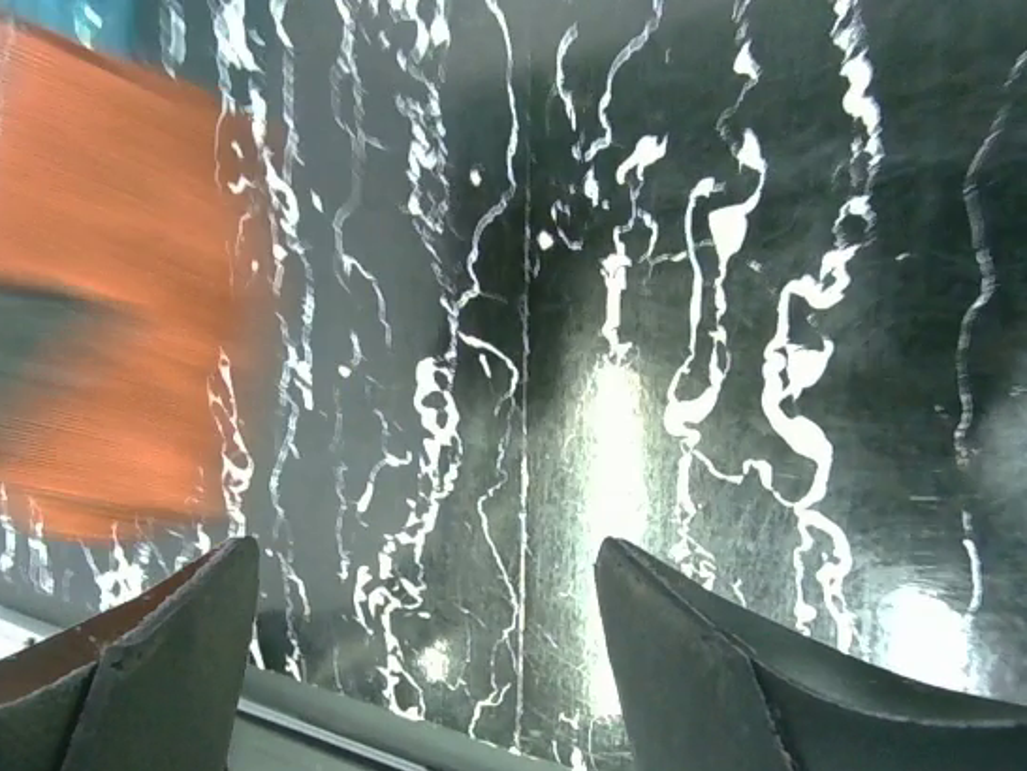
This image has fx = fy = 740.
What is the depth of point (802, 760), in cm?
6.7
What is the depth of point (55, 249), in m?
0.216
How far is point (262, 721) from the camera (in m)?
0.496
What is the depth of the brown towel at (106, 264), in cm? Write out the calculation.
True span ~ 14.0 cm
Endpoints: (95, 55), (122, 527)
Apparent span = sqrt((122 - 95)**2 + (527 - 55)**2) = 473 px
Distance from the camera = focal length * true span / apparent span = 740 * 14.0 / 473 = 21.9 cm
